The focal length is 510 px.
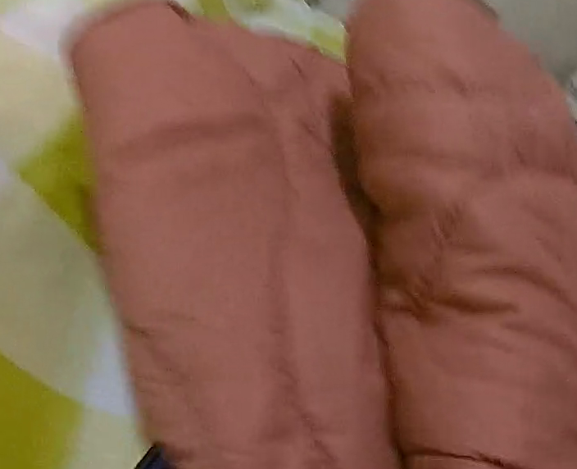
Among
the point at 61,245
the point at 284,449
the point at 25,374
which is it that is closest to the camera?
the point at 284,449

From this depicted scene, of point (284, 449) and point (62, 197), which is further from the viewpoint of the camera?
point (62, 197)

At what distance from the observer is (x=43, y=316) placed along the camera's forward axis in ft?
0.44

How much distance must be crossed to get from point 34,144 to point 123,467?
106 millimetres

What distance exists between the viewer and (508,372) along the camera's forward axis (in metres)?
0.09

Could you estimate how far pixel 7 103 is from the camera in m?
0.15

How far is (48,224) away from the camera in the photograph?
14.8cm

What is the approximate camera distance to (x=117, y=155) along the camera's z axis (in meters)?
0.12

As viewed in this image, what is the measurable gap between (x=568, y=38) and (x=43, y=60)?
1.34m

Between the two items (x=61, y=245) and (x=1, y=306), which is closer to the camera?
(x=1, y=306)

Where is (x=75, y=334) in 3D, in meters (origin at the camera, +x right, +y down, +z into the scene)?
(-0.064, 0.027, 0.139)

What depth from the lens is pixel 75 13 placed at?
0.668 ft

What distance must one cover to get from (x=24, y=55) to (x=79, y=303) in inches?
4.04

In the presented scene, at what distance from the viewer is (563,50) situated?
1.16 metres

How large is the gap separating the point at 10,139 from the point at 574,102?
1.14 meters

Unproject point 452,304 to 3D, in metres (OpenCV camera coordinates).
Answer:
(0.035, 0.015, 0.105)

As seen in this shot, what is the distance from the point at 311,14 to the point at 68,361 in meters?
0.48

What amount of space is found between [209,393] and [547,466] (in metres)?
0.07

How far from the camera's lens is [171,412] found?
0.10 metres

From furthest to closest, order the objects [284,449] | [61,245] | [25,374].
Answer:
[61,245], [25,374], [284,449]

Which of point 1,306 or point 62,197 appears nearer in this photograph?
point 1,306

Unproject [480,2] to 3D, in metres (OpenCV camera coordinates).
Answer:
(0.444, -0.598, 1.112)

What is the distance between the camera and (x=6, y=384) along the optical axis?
11.2 centimetres
